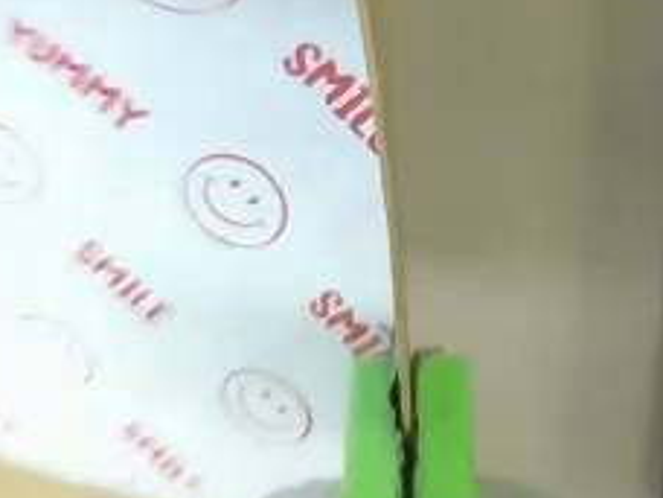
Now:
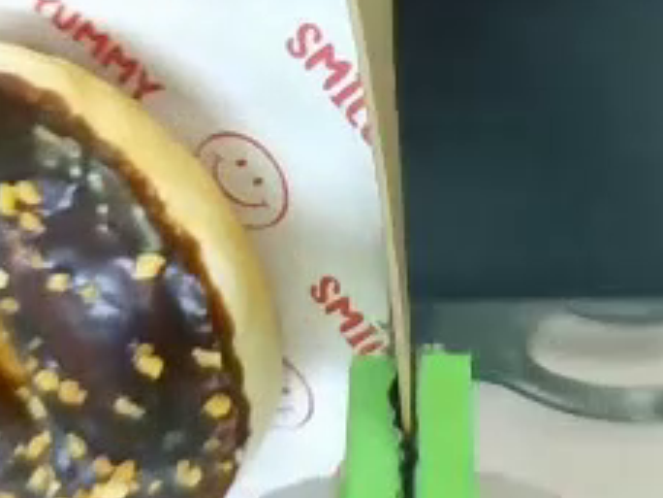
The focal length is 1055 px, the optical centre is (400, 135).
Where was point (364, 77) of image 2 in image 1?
moved
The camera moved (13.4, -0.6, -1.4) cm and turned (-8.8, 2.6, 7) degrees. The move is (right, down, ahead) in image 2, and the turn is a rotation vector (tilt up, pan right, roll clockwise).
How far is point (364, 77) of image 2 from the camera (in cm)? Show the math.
Match in image 1: it moved, so can't triangulate
Estimated depth ≈ 12.9 cm
